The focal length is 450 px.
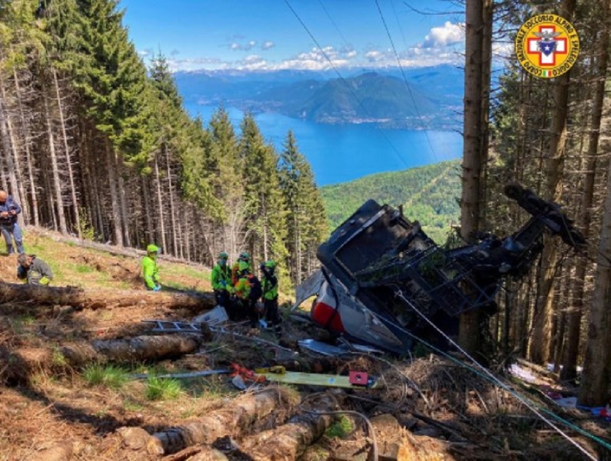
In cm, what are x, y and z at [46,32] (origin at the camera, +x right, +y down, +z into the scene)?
(-1581, -1212, 2778)

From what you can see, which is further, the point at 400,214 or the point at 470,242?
the point at 400,214

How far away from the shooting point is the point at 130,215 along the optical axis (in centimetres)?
4006

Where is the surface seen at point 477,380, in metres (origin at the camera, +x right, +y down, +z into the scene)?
(2.46, 2.15, 6.51)

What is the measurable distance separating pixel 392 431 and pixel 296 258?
50.2 metres

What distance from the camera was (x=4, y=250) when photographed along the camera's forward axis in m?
15.4

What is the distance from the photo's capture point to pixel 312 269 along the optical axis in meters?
61.8

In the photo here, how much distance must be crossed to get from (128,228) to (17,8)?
22.4 meters

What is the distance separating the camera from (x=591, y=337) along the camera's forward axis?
7066mm

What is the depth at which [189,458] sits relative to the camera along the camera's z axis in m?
3.57

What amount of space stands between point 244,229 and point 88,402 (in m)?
47.1

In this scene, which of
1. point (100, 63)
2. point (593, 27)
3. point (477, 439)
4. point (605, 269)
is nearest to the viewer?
point (477, 439)

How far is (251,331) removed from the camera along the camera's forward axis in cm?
1005

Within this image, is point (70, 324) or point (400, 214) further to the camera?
point (400, 214)

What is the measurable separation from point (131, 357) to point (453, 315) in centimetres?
530

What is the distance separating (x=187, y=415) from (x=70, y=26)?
30.5 m

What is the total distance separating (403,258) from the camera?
362 inches

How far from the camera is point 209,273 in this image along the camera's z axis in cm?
3109

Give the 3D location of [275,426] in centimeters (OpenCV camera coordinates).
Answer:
(-33, 213, 495)

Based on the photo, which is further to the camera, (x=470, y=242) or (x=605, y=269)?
(x=470, y=242)

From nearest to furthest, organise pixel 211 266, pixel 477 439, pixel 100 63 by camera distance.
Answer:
pixel 477 439 < pixel 100 63 < pixel 211 266

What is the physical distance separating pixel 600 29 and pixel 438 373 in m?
9.00

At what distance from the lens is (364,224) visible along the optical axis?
10.9 metres
